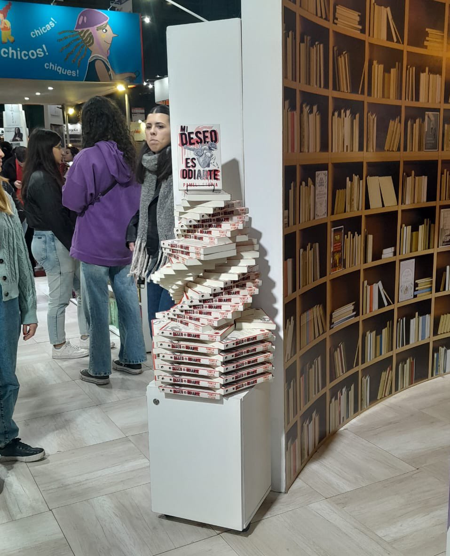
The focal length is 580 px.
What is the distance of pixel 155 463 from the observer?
2432 mm

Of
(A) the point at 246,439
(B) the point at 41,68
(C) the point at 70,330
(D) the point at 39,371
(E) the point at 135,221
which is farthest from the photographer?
(B) the point at 41,68

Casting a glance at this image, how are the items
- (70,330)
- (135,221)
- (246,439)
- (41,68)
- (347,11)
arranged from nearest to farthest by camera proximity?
(246,439)
(347,11)
(135,221)
(70,330)
(41,68)

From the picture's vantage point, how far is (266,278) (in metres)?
2.58

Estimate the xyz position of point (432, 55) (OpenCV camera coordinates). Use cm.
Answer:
(129, -138, 359)

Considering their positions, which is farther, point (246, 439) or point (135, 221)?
point (135, 221)

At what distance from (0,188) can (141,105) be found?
9.09m

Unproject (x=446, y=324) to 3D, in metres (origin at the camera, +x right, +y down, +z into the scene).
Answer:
(1.56, 0.33, 4.09)

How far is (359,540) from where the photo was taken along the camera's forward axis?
233 cm

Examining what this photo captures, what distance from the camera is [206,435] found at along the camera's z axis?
91.4 inches

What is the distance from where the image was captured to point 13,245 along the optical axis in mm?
2793

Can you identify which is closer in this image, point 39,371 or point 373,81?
point 373,81

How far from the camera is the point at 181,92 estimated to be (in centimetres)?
262

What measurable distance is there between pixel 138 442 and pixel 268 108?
6.33 feet

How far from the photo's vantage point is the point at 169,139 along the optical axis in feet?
10.6

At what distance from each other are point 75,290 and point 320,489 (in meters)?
3.18

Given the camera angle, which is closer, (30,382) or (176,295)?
(176,295)

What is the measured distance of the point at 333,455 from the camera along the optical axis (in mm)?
3035

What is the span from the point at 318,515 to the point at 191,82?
1.98 m

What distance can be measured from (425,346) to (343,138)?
173 centimetres

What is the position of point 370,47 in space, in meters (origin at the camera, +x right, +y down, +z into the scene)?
(0.79, -1.26, 3.17)

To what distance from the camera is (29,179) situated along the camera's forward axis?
14.2 feet

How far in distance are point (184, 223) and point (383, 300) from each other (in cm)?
167
